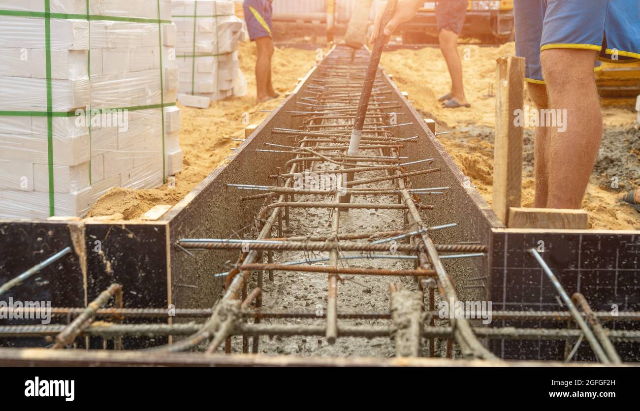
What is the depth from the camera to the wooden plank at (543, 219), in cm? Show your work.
Edge pixels: (507, 217), (588, 218)
Real span across the line of sight ≈ 25.6 cm
Span in the image = √((588 − 507)² + (218 − 217)²) = 81 px
Focal length ≈ 590 px
Depth = focal length × real span ÷ span in the image = 590 × 25.6 ÷ 81 = 186.5 cm
